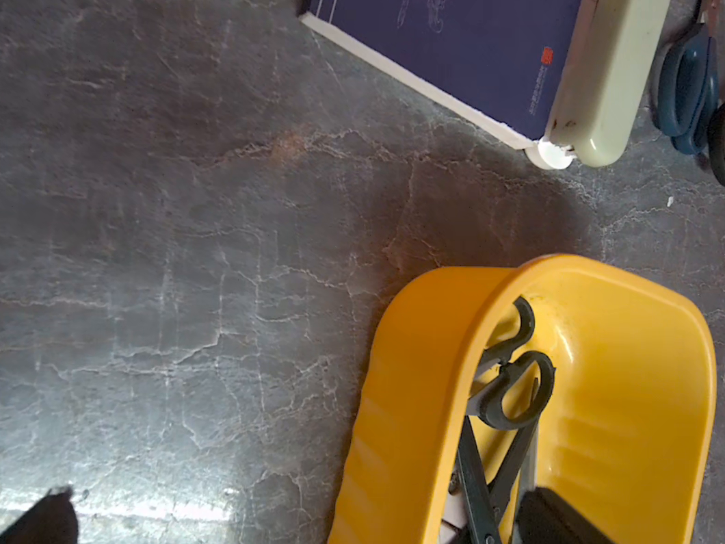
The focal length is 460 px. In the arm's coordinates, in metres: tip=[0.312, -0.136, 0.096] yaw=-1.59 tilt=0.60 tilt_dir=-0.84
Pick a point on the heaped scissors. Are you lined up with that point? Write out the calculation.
Heaped scissors: at (687, 83)
Where the gripper would land if it went straight down: (193, 379)
Offset right in the picture ≈ 0.306 m
Offset up in the picture ≈ 0.134 m
Picture right, in the arm's axes = (cos(yaw), sin(yaw)) = (cos(-1.59), sin(-1.59)) = (-0.019, -1.000)
Picture up, in the arm's axes = (-sin(yaw), cos(yaw)) = (1.000, -0.019)
Move = offset right * picture right + offset up * picture up = 0.306 * (-0.019, -1.000) + 0.134 * (1.000, -0.019) = (0.128, -0.309) m
New position = tip + move = (0.312, -0.136) + (0.128, -0.309) = (0.440, -0.445) m
Length of the move = sqrt(0.128^2 + (-0.309)^2) = 0.334 m
Lined up (within 0.02 m)? 0.334 >= 0.02, so no
